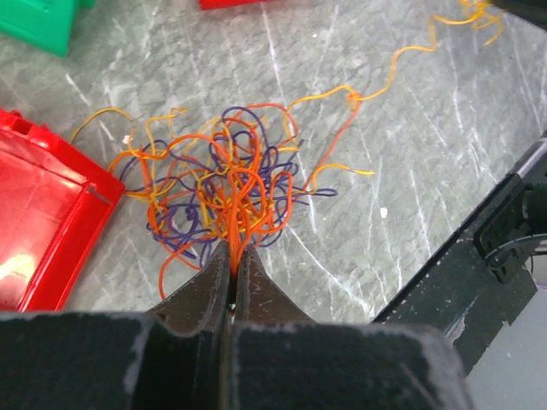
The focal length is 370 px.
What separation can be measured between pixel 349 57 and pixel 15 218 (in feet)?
1.046

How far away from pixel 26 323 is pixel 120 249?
24.6 centimetres

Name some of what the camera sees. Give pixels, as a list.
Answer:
- cables [226, 184]

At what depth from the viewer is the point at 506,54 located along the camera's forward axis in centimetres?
47.5

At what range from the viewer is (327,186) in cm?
34.3

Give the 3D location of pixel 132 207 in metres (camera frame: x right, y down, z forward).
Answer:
(-0.105, 0.002, 0.267)

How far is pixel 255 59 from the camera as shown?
0.322 meters

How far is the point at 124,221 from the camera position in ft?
0.867

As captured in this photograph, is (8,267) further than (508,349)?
No

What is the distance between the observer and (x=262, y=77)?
0.324 meters

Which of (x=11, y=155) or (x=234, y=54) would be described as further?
(x=234, y=54)

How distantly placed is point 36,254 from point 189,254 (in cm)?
10.4

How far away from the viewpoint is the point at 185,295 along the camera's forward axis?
0.090m

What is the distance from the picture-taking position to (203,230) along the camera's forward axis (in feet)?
0.942

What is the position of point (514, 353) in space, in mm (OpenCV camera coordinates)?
(274, 168, 427)

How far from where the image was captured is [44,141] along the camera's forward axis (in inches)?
7.09

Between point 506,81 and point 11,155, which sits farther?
point 506,81

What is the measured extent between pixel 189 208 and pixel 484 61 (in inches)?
15.84
